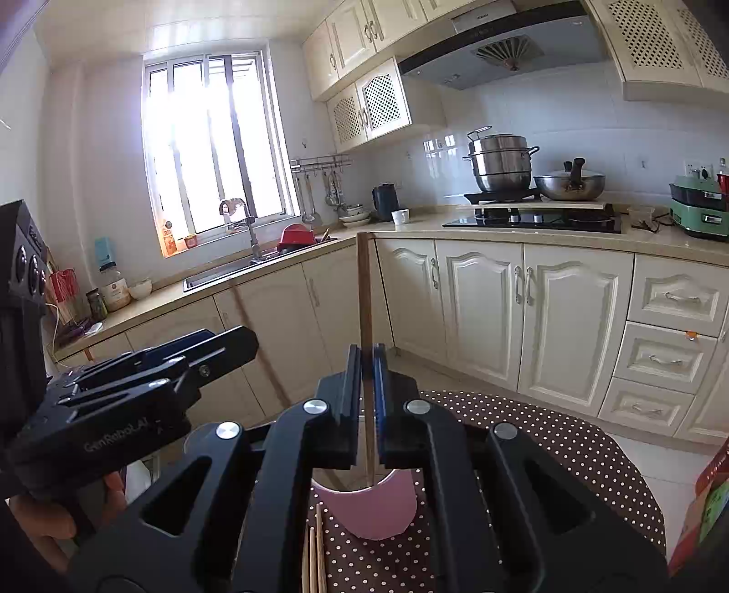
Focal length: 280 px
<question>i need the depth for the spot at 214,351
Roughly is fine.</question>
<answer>12 cm.</answer>
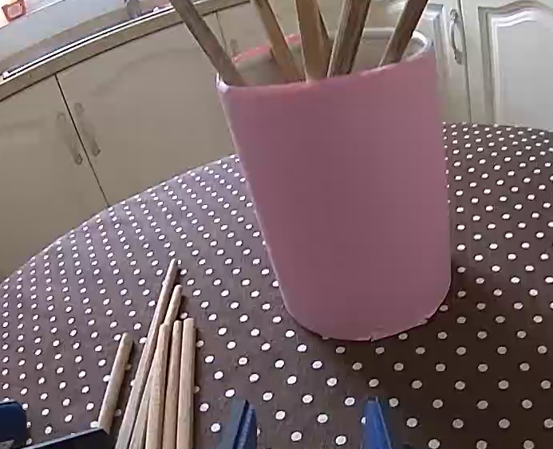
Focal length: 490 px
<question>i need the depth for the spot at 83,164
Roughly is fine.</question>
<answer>114 cm.</answer>
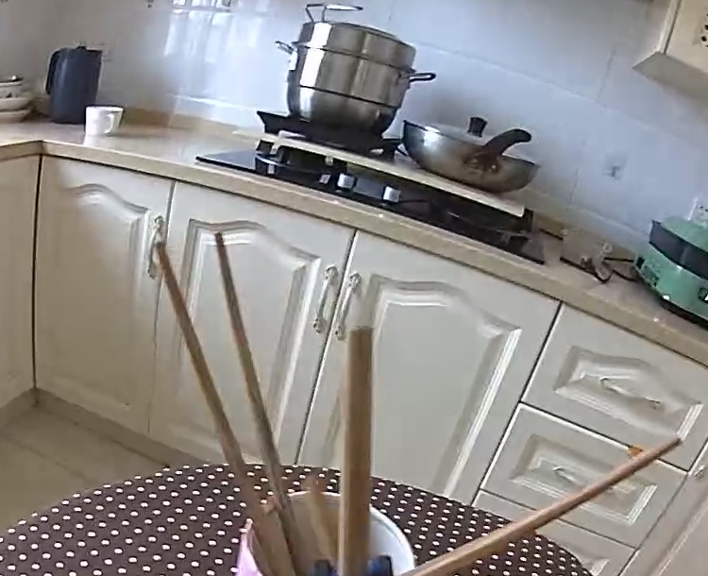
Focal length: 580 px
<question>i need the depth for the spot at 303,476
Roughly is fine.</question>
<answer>45 cm.</answer>
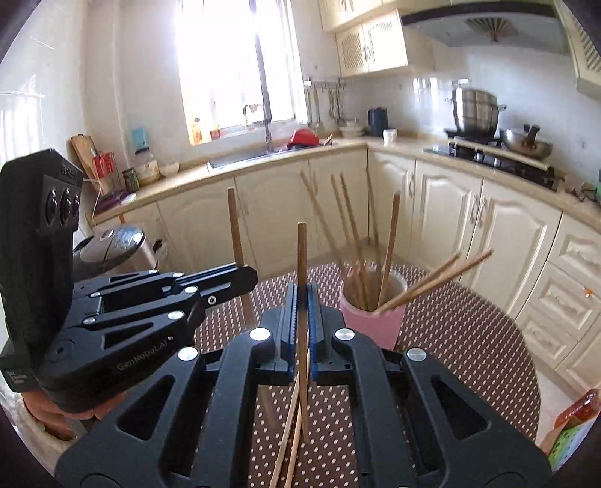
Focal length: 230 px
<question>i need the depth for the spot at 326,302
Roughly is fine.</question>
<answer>39 cm.</answer>
